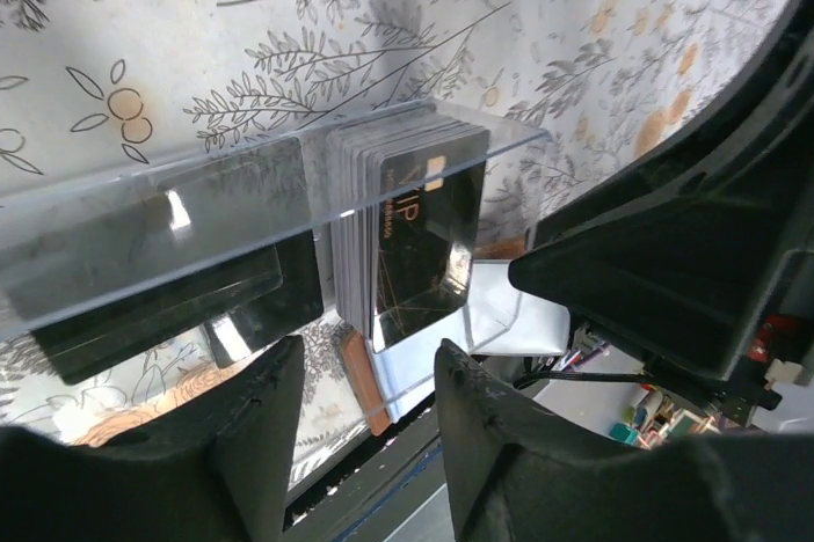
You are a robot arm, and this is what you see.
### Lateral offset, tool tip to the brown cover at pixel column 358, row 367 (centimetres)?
0.6 cm left.

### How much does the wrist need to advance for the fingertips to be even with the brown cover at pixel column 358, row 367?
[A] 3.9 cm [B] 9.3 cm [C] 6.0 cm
C

